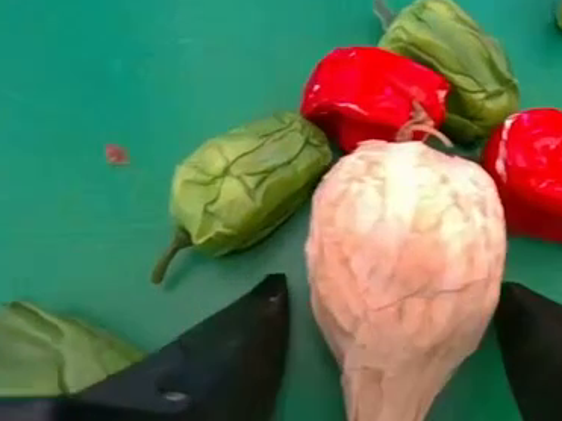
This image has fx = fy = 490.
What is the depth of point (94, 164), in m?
0.12
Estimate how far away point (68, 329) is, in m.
0.09
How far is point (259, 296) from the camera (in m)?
0.09
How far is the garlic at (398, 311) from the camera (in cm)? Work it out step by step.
Actual size ≈ 3.4 cm
Endpoints: (312, 311), (493, 311)
Apparent size = 493 - 312 = 181 px
Distance from the camera = focal length × actual size / apparent size = 490 × 3.4 / 181 = 9.2 cm
